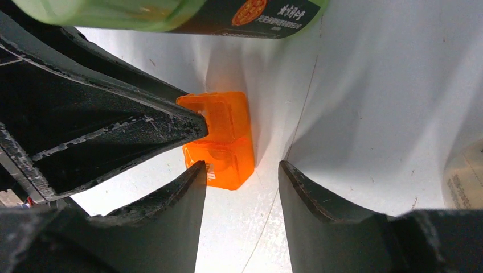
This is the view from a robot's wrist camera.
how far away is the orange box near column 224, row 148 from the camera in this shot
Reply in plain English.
Maybe 0.142 m.
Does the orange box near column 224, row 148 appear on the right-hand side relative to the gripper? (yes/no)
no
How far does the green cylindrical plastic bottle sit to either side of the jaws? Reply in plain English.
Should be 0.010 m right.
